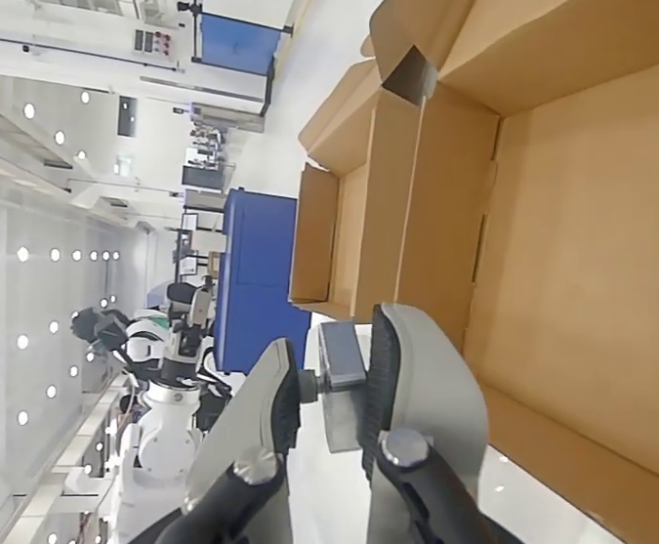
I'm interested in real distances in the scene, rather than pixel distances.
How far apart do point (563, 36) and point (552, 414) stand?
0.212 metres

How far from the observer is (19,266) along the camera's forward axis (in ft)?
21.109

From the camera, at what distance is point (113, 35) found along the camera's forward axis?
456.8 cm

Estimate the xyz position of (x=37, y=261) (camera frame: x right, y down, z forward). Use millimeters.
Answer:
(-4246, -180, 6822)

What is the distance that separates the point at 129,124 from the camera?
285.61 inches

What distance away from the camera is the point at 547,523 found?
0.273 meters

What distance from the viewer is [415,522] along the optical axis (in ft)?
0.251

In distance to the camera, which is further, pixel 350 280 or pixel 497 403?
pixel 350 280

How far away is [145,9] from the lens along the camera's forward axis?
6.163 m

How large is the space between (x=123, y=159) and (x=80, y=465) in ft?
15.133

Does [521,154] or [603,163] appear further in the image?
[521,154]

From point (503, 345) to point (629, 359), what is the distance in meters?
0.099

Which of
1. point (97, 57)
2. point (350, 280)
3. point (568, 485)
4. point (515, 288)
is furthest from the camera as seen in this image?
point (97, 57)

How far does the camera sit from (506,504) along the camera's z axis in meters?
0.309

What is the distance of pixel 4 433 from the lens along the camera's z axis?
5.805m

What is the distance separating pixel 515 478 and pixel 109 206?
828.1cm

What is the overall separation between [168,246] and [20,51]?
3935 millimetres

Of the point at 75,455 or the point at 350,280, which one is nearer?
the point at 350,280

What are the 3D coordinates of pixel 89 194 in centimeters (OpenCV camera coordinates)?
(-365.7, -120.5, 737.6)

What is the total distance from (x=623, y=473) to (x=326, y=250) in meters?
0.603

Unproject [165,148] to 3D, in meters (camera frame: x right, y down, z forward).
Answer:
(-2.400, -1.851, 7.338)

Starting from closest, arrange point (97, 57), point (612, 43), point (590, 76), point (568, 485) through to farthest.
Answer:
point (568, 485)
point (612, 43)
point (590, 76)
point (97, 57)

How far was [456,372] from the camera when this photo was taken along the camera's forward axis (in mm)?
103
